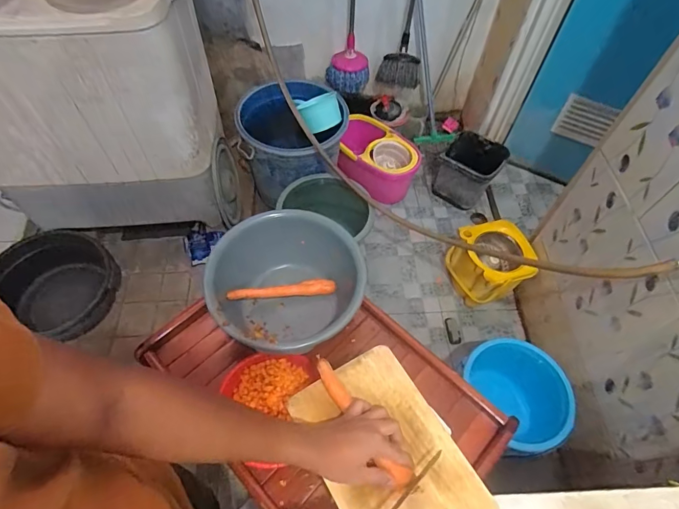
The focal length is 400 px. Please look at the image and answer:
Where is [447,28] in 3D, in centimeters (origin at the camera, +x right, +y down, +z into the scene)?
(48.2, -100.7, 178.3)

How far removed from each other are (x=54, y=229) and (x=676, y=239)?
5.960 ft

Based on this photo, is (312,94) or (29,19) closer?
(29,19)

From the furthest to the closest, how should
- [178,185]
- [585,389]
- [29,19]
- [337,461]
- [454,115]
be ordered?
[454,115] > [178,185] > [585,389] > [29,19] > [337,461]

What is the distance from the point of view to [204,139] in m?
1.242

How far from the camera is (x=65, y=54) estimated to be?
2.988 feet

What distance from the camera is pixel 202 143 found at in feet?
4.113

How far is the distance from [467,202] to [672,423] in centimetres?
115.7

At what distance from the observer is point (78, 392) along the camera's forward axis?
311 mm

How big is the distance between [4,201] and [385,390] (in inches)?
73.16

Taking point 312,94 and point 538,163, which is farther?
point 538,163

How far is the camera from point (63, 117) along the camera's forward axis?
104.6cm

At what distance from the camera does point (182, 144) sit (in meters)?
1.212

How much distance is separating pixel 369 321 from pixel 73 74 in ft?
2.970

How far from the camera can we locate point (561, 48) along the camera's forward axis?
154.8 centimetres

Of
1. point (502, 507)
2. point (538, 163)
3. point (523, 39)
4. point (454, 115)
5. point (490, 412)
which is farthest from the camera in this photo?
point (454, 115)

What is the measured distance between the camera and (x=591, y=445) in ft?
3.653

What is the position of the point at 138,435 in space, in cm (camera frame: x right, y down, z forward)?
(-17.4, 15.8, 34.7)

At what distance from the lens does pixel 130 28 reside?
88.5 cm

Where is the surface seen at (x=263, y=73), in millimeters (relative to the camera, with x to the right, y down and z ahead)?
(-342, -813, 1798)

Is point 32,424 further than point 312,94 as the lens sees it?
No

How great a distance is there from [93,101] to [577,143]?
1792 mm

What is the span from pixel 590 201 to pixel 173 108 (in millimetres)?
1202
